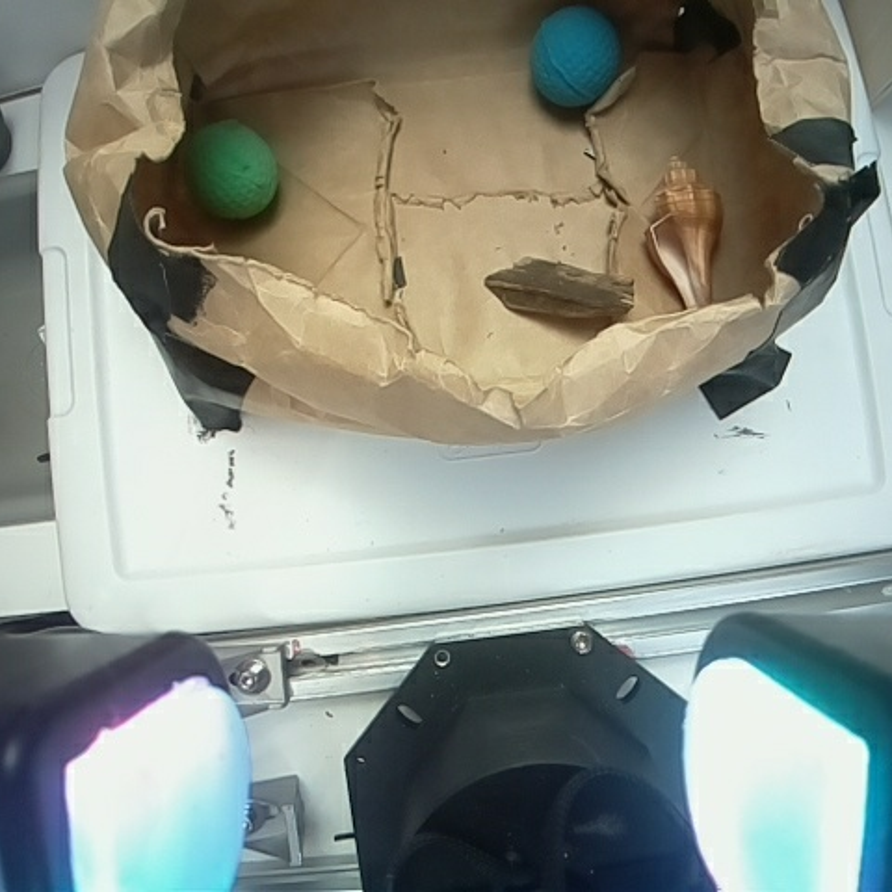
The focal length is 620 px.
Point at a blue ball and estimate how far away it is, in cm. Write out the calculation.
Pixel: (577, 45)
Opposite edges: (532, 56), (619, 56)
Size in pixels = 619 - 532 = 87 px
Real size ~ 3.8 cm
Distance from the camera = focal length * real size / size in pixels = 620 * 3.8 / 87 = 27.1 cm
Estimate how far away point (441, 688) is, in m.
0.26
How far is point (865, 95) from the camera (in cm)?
27.8
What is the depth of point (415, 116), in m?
0.29
